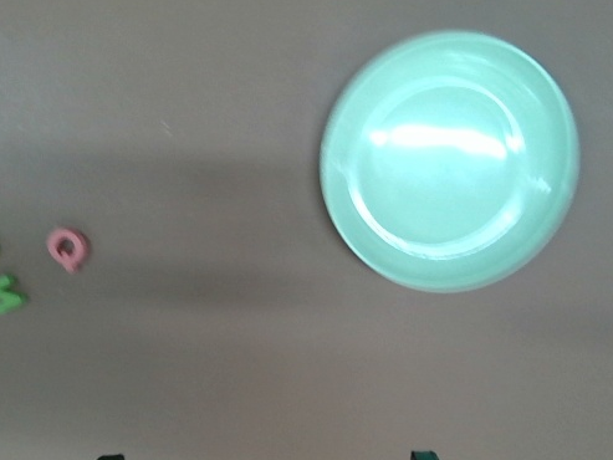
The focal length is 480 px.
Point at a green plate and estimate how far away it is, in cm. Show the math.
Location: (450, 159)
Opposite edges: (357, 253), (542, 68)
Size in the image = sqrt((542 - 357)^2 + (253 - 68)^2) = 262 px
Actual size ≈ 19.7 cm
Depth = focal length * actual size / size in the image = 480 * 19.7 / 262 = 36.1 cm
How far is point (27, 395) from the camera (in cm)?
48.5
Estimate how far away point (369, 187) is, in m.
0.403
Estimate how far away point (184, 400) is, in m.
0.476
